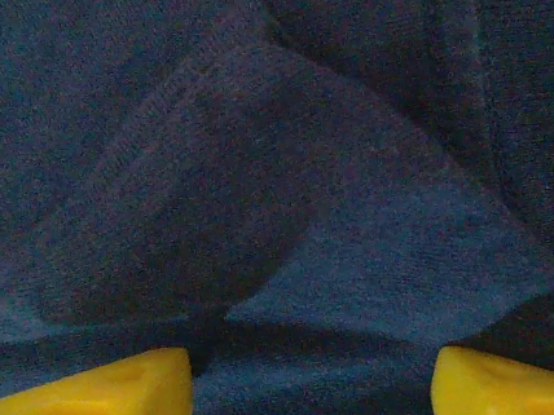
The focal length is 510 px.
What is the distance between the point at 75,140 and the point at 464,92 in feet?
0.226

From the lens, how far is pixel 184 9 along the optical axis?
85 mm

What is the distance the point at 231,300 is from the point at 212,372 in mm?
17

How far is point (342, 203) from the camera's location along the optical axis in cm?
8.2

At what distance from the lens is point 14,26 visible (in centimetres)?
9.2

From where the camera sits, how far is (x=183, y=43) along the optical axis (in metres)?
0.086

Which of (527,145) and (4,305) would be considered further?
(4,305)

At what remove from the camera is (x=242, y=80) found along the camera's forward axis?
81mm

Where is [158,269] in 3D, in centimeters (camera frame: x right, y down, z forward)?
(-2.1, 1.1, 9.2)

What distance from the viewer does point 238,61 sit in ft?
0.267

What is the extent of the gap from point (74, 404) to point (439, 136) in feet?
0.222

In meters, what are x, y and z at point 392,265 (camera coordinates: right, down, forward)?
(0.019, 0.010, 0.083)

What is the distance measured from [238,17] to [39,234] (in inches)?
2.20

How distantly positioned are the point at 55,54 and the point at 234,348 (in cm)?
6.4

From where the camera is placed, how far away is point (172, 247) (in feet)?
0.295

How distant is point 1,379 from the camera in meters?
0.115

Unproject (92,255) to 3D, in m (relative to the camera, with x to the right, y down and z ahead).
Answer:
(-0.033, 0.008, 0.093)

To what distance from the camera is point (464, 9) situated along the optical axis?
0.076m

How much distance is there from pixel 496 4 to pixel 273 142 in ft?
0.136
